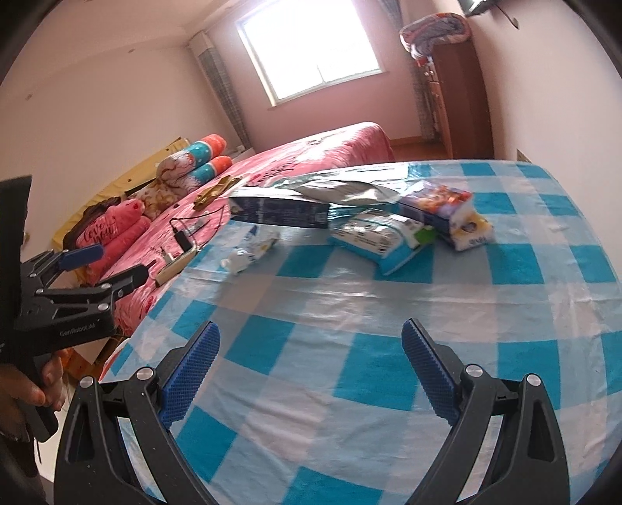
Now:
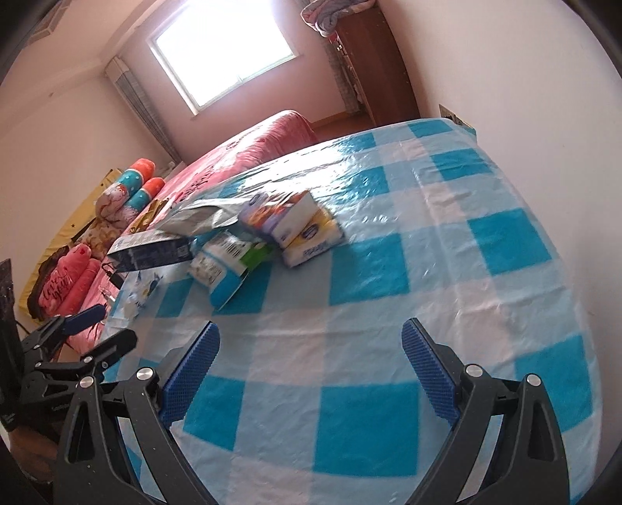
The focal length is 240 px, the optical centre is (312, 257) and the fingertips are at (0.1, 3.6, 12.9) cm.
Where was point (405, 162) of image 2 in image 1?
[522, 194]
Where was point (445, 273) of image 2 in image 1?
[561, 276]
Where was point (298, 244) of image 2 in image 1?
[462, 234]
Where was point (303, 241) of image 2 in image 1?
[465, 233]
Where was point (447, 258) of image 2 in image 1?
[561, 266]
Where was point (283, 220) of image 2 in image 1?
[458, 211]
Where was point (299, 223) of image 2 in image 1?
[463, 218]
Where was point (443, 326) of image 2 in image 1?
[565, 307]
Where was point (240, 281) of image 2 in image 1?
[412, 253]
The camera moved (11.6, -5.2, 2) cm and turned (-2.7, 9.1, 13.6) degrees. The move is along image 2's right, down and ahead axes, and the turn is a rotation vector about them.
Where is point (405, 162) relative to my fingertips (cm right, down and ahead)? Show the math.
Match in image 1: (522, 194)
Lens distortion: too large to triangulate
Depth ≈ 23.9 cm
Right of the camera ≈ 10.4 cm
Down from the camera ≈ -10.6 cm
Offset = (right, down, depth) - fingertips = (10.4, -10.6, 23.9) - (0.1, 3.6, 12.9) = (10.3, -14.2, 11.0) cm
Would closing now pinch that exact spot? no
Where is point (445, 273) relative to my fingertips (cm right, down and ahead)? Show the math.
Match in image 1: (561, 276)
Lens distortion: too large to triangulate
Depth ≈ 14.0 cm
Right of the camera ≈ 8.7 cm
Down from the camera ≈ 1.1 cm
Offset = (right, down, depth) - fingertips = (8.7, 1.1, 14.0) - (0.1, 3.6, 12.9) = (8.6, -2.5, 1.1) cm
Would closing now pinch that exact spot? no
